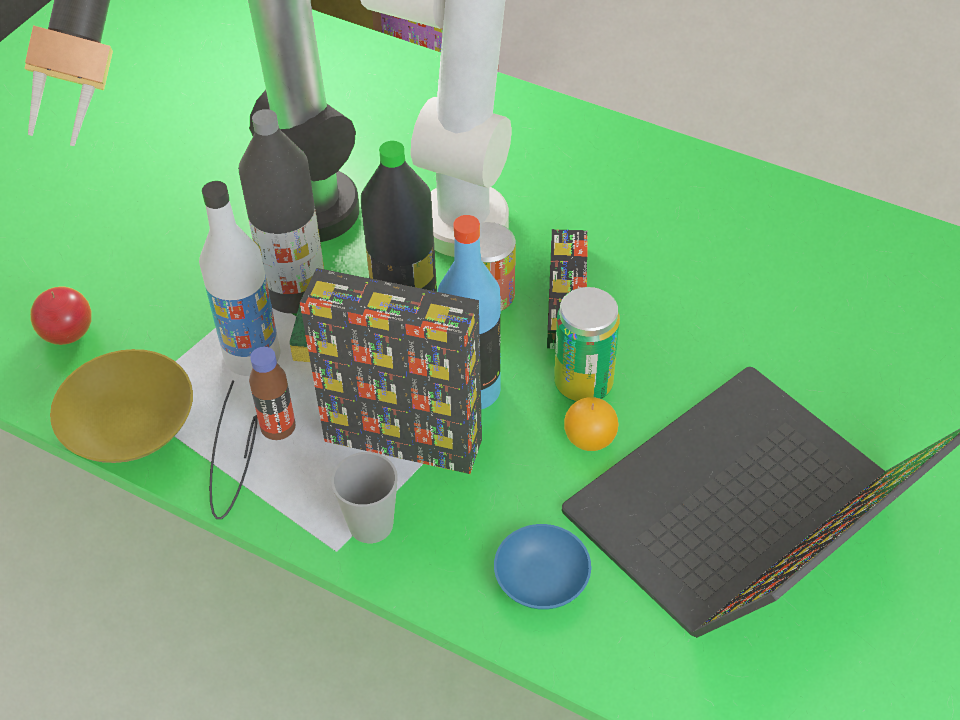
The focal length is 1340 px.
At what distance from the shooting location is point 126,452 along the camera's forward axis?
5.549 ft

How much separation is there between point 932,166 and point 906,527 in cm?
178.5

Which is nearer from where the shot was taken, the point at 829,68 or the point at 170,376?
the point at 170,376

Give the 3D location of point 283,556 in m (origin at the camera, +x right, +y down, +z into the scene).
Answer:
(-0.235, 0.235, 1.600)

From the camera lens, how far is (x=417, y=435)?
1.635 m

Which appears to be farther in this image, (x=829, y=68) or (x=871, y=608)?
(x=829, y=68)

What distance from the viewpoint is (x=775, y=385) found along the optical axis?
5.703 ft

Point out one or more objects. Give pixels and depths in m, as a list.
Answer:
- bowl [121, 405]: 1.740 m
- cup [366, 487]: 1.612 m

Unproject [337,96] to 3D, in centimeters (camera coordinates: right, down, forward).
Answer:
(-22.7, -42.0, 213.8)

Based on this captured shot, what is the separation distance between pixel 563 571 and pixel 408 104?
0.878 m

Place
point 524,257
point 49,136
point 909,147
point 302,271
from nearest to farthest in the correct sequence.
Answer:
1. point 302,271
2. point 524,257
3. point 49,136
4. point 909,147

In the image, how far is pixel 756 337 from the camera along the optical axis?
1.806 m

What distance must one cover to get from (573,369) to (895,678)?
1.717 ft

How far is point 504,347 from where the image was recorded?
5.910ft

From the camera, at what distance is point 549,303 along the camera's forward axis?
179.9 centimetres

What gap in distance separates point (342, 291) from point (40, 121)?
861 millimetres

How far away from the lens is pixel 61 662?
2.389 m

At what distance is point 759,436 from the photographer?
66.41 inches
